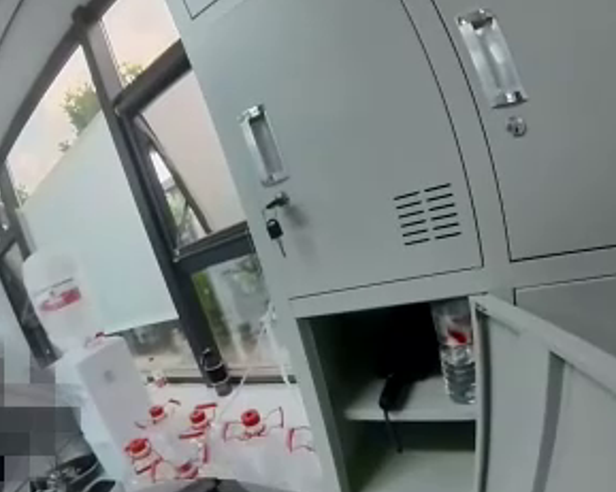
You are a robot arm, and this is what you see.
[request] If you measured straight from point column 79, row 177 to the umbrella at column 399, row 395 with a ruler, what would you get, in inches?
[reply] roughly 83.6 inches
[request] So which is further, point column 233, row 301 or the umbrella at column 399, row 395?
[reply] point column 233, row 301
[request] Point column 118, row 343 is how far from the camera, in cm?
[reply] roughly 123.2 centimeters
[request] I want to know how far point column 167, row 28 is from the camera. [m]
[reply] roughly 1.358 meters
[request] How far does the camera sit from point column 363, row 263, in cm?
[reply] roughly 44.2 centimeters
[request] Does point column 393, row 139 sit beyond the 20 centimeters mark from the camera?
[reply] yes
